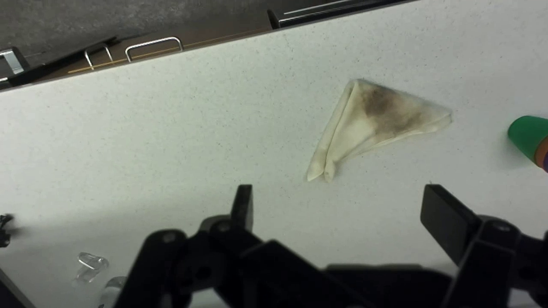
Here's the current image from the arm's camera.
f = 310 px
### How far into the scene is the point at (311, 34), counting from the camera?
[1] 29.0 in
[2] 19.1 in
2

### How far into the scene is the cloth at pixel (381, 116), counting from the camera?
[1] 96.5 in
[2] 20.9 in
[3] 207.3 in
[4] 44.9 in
2

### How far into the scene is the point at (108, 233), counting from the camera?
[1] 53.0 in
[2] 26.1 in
2

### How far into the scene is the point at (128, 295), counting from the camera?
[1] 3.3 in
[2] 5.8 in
1

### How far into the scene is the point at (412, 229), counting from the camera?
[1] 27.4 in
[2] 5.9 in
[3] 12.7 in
1

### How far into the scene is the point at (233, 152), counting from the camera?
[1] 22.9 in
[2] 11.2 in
1

